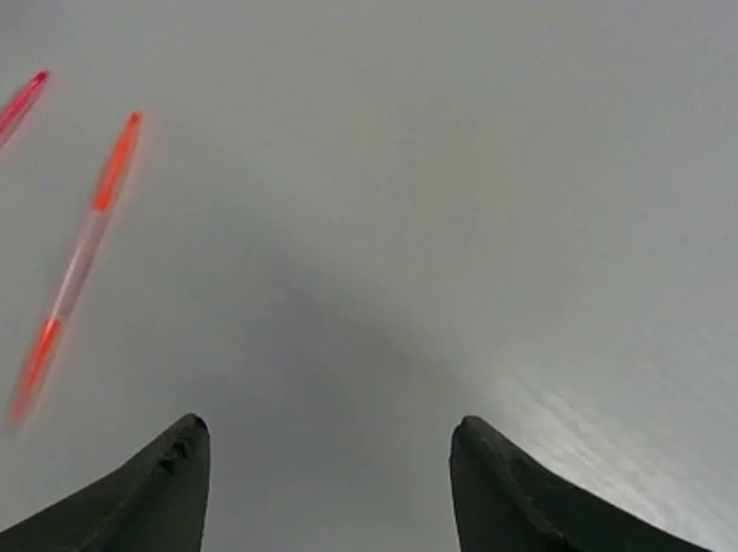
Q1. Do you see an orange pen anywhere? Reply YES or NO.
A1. YES

